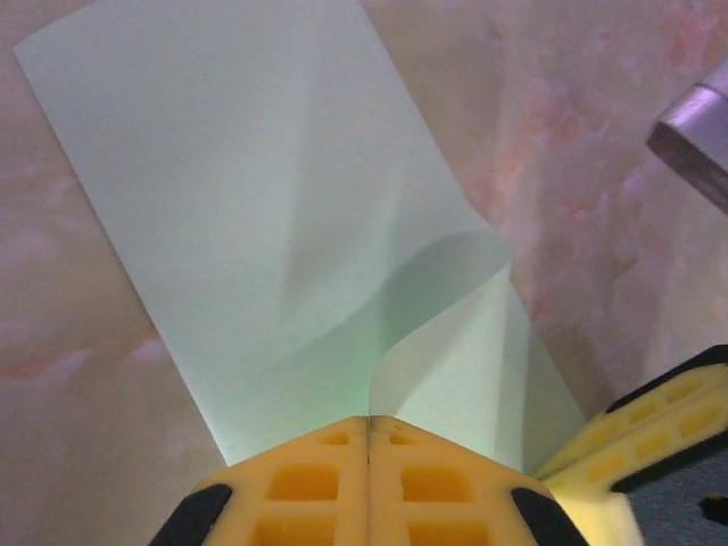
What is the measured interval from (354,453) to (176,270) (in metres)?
0.062

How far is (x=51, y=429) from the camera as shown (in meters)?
0.091

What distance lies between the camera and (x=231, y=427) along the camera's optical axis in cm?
10.4

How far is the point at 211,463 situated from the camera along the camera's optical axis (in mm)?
101

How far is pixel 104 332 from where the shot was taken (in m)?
0.098

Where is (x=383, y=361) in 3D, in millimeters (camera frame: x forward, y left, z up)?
(121, -5, -24)

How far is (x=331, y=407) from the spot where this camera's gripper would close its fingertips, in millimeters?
21

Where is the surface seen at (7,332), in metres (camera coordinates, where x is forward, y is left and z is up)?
(0.092, 0.074, -0.012)

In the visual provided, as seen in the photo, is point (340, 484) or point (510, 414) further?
point (510, 414)

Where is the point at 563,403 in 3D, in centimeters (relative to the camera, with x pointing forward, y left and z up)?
(14.1, -6.3, -4.1)

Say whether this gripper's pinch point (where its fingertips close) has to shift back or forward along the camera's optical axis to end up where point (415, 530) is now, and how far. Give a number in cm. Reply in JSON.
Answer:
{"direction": "back", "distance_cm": 3.8}

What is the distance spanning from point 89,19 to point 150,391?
0.094m

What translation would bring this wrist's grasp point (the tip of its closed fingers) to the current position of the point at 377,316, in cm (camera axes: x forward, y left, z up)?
(2.8, -0.2, 1.8)

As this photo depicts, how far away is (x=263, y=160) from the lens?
4.78 inches

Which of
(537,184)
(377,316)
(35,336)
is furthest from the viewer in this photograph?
(537,184)

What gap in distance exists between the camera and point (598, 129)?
178 mm

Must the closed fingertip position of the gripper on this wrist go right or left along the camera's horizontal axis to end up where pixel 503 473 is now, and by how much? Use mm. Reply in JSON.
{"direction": "right", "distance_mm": 20}

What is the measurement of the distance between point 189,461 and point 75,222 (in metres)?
0.060

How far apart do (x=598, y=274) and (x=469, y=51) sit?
9.3 centimetres

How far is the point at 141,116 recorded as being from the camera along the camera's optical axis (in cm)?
11.2

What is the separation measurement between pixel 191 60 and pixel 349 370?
0.093 metres

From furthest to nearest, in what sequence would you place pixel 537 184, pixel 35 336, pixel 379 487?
pixel 537 184, pixel 35 336, pixel 379 487

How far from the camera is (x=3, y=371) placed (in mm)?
90

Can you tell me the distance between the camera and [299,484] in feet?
0.237

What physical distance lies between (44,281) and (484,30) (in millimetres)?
162

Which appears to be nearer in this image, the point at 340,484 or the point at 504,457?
the point at 340,484

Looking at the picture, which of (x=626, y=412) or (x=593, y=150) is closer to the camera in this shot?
(x=626, y=412)
